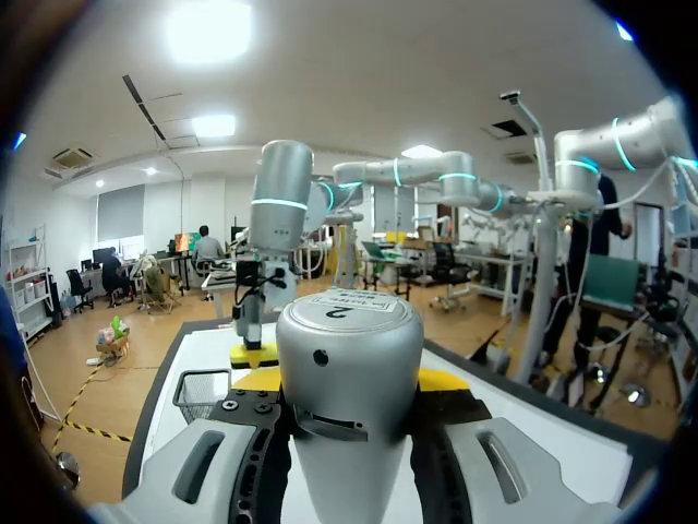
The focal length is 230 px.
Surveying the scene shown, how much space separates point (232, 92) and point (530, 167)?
518.3cm

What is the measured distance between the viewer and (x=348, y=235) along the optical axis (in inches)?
95.81

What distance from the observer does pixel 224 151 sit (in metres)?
3.057

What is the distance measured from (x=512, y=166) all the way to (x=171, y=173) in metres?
7.136

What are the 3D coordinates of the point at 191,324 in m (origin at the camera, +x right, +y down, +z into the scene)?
(-0.547, 0.182, 0.619)

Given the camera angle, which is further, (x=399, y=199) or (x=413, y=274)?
(x=399, y=199)

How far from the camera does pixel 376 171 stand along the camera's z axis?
783 millimetres

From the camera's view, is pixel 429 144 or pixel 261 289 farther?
pixel 429 144

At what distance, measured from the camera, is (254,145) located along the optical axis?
3219 mm

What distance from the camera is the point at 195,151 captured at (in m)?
2.732

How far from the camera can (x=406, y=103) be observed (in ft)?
7.240

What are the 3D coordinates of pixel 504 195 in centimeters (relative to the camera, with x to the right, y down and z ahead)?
(59.2, -29.4, 74.2)

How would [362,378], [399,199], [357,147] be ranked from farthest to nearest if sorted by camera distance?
[399,199] > [357,147] > [362,378]

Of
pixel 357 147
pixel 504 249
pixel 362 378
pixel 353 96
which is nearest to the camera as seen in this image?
pixel 362 378

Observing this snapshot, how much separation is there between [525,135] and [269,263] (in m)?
3.870

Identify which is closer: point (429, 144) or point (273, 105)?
point (273, 105)

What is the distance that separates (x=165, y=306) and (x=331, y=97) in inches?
149.45

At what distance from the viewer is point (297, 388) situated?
0.232ft

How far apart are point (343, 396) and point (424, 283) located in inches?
167.16

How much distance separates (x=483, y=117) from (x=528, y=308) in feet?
9.048

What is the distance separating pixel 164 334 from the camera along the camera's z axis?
1.961 m

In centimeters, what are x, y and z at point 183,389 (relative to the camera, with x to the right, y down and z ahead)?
(-22.1, 15.4, 20.8)

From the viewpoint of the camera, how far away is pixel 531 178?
338.8 cm
